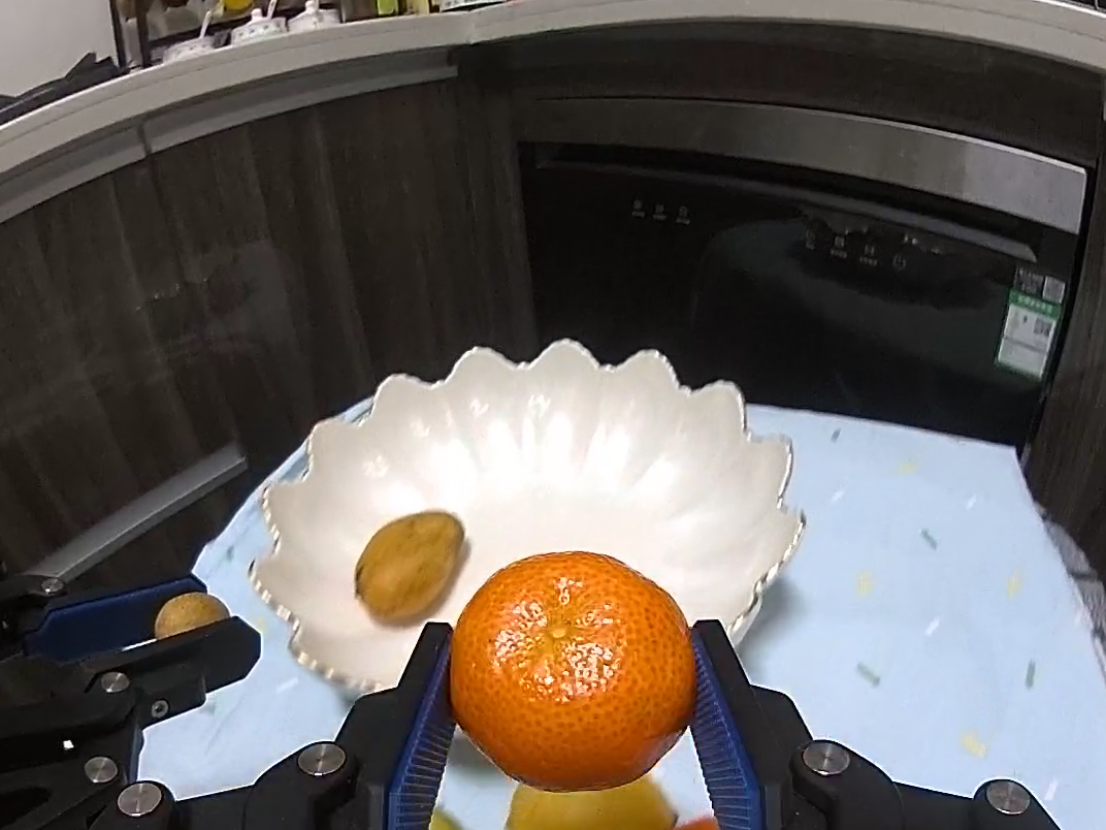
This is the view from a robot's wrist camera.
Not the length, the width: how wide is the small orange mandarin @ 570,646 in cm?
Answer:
3.9 cm.
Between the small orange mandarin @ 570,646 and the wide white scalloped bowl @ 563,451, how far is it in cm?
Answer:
32.4 cm.
